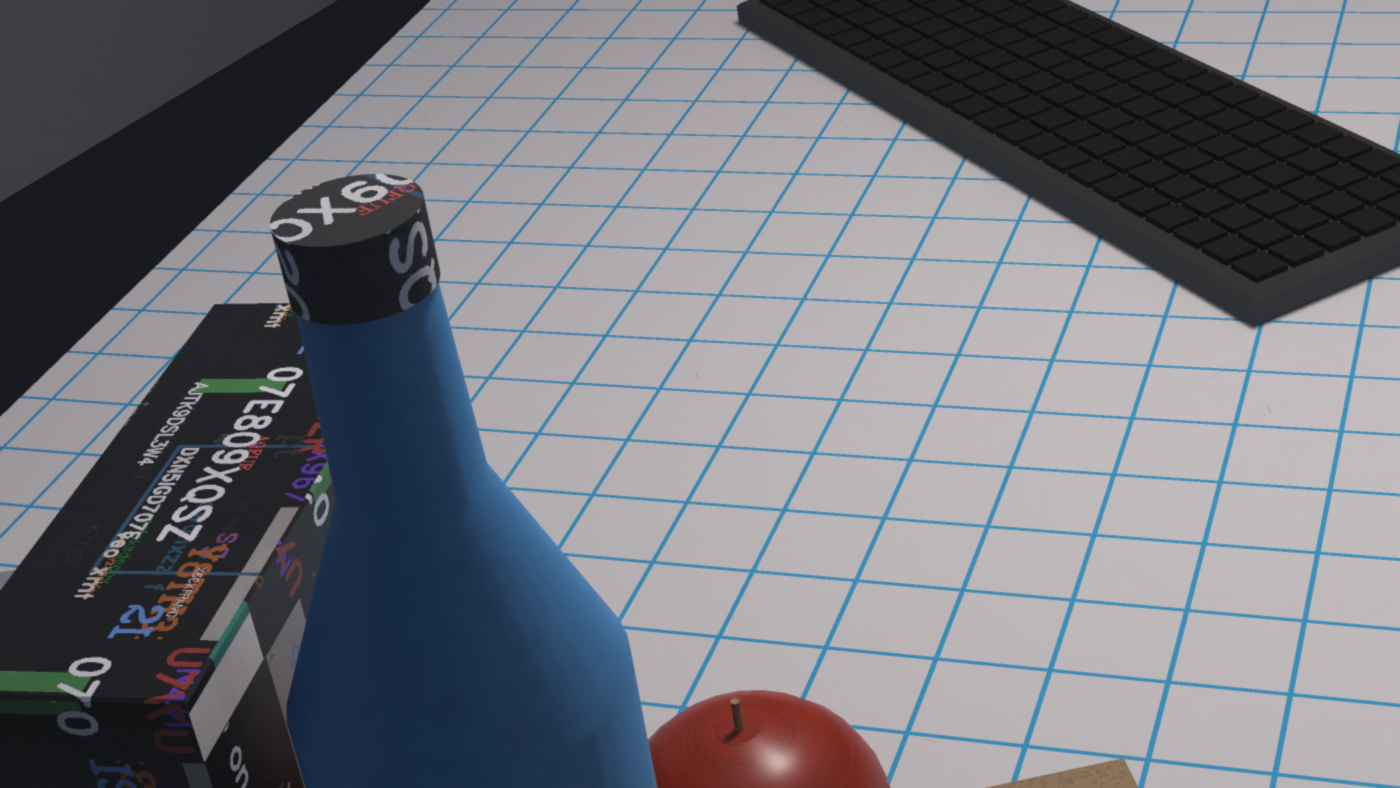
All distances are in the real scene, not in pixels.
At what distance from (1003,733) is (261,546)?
303mm

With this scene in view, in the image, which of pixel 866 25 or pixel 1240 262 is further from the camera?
pixel 866 25

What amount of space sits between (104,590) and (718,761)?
19.1 cm

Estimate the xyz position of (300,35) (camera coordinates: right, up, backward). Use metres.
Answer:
(-0.658, 0.591, -3.857)

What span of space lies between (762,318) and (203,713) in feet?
1.750

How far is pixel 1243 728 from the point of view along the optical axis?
2.429 ft

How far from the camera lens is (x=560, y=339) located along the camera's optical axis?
1.013 metres

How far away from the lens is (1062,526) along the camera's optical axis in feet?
2.776

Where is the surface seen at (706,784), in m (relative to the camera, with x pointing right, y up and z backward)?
(0.002, -0.107, -0.643)

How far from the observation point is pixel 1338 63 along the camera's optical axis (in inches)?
45.00

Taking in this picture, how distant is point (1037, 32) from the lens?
3.876ft

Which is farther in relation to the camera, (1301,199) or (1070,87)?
(1070,87)

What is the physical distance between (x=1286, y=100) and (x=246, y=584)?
28.62 inches

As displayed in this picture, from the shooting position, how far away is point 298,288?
17.59 inches

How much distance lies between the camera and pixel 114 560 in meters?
0.540

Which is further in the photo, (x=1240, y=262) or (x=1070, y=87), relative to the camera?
(x=1070, y=87)

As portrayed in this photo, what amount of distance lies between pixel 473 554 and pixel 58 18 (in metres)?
3.191

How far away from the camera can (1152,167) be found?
103.9 cm

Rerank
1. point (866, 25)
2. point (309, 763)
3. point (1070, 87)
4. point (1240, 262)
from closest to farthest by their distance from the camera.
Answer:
point (309, 763) < point (1240, 262) < point (1070, 87) < point (866, 25)

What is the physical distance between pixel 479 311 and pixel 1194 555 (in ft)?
1.196

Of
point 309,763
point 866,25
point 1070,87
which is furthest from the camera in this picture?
point 866,25

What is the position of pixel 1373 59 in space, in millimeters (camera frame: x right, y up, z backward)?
(328, 163, -1141)

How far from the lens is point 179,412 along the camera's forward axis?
59.5 centimetres
